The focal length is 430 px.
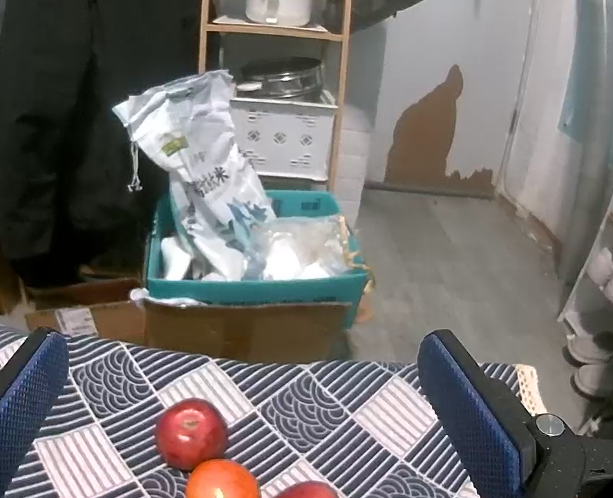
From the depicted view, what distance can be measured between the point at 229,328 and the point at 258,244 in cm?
14.6

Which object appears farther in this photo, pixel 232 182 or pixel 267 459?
pixel 232 182

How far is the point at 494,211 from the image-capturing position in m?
1.81

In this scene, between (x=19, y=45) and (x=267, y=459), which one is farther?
(x=19, y=45)

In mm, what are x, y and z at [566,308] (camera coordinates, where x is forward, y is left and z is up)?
(1181, -841, -203)

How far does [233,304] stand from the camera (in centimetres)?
64.8

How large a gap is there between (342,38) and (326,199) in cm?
33.2

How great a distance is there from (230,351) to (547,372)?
87.7cm

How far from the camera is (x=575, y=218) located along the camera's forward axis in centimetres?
132.9

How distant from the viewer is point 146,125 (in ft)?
1.94

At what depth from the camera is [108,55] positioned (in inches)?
23.27

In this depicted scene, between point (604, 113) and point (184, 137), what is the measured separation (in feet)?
4.49

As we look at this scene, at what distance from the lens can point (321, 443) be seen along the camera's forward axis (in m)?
0.41

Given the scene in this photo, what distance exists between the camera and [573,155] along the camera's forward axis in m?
1.47

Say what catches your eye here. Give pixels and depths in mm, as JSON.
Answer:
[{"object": "red apple", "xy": [192, 434], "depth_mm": 344}]

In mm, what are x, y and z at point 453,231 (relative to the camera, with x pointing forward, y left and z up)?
(1617, -583, 60)

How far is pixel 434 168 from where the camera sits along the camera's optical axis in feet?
6.02

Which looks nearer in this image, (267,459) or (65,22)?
(267,459)
